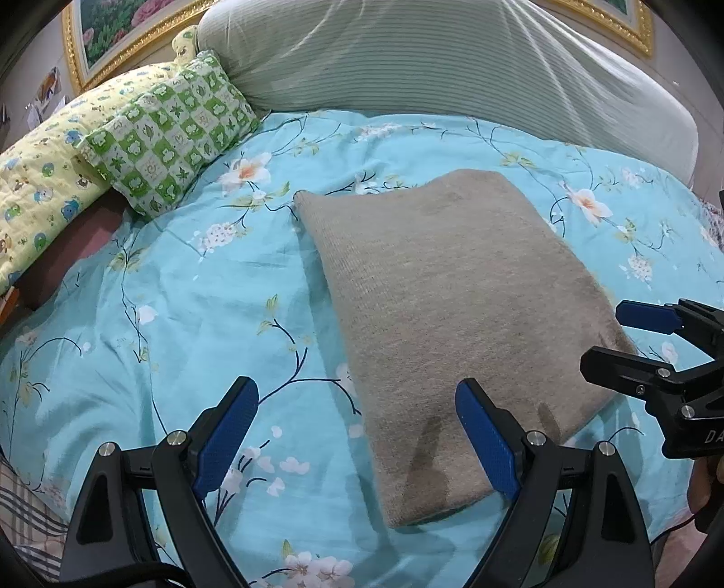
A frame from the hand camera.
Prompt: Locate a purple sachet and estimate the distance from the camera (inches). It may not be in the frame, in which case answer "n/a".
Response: n/a

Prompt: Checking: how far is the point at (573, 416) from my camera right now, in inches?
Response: 4.7 inches.

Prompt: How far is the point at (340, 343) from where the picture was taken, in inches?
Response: 8.4 inches.

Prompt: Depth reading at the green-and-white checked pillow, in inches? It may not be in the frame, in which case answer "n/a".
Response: 12.6 inches.

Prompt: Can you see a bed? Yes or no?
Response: Yes.

